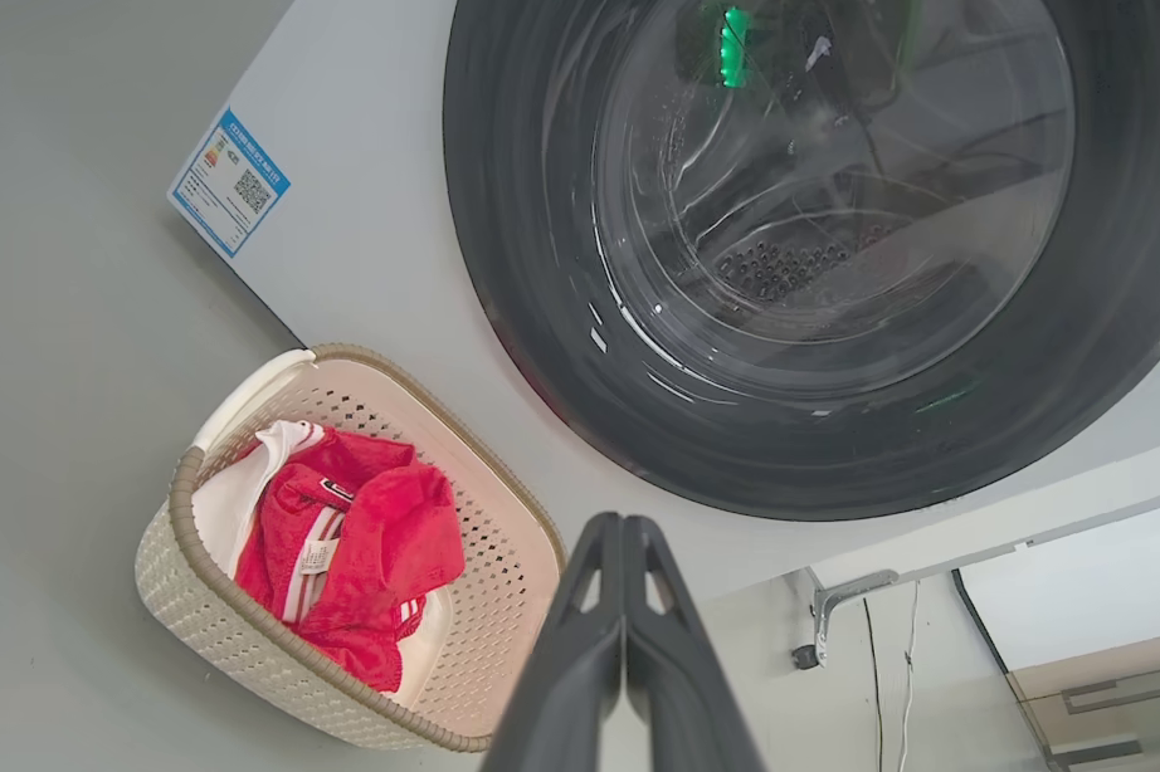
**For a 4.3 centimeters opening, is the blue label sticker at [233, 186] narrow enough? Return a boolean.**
False

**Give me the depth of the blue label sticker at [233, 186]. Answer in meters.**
0.453 meters

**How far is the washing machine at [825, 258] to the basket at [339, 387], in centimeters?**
36.0 centimeters

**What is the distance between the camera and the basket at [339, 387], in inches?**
17.0 inches

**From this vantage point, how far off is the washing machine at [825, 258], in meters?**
0.439 meters

